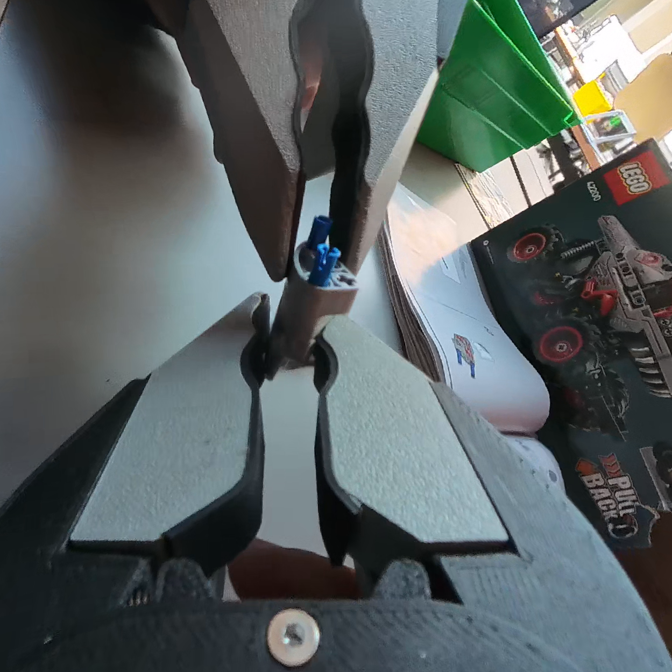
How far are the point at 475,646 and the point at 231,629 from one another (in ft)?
0.091

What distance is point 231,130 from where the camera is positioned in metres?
0.099

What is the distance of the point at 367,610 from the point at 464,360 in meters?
0.226

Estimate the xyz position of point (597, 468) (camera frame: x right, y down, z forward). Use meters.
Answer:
(0.177, 0.092, 0.322)

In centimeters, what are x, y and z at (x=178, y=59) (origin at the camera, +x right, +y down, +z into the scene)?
(-8.5, -14.6, 22.1)

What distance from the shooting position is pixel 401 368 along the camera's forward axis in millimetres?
102

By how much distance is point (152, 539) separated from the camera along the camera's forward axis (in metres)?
0.061

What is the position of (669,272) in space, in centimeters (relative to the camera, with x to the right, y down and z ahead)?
(21.5, -4.2, 31.2)

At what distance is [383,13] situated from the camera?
0.372 ft

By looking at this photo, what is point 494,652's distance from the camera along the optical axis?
2.00 inches

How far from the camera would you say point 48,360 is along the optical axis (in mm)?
122

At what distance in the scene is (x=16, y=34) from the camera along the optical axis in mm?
156

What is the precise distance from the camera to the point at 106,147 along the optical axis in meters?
0.167

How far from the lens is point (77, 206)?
0.148m
